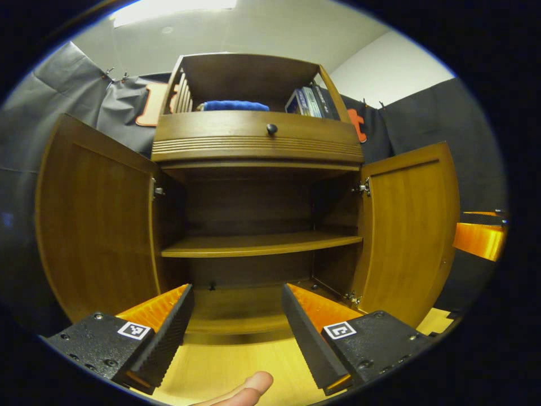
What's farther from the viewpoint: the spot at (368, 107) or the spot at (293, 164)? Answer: the spot at (368, 107)
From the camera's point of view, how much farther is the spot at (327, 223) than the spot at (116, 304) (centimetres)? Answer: 52.3 centimeters
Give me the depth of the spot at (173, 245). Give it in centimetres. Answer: 40.5 centimeters
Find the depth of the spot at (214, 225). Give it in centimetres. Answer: 69.2 centimeters
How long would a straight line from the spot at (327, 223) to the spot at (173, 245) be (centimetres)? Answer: 53.7 centimeters
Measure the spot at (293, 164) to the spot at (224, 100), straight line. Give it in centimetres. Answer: 64.9 centimeters
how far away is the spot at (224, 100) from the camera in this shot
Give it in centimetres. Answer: 74.6 centimeters
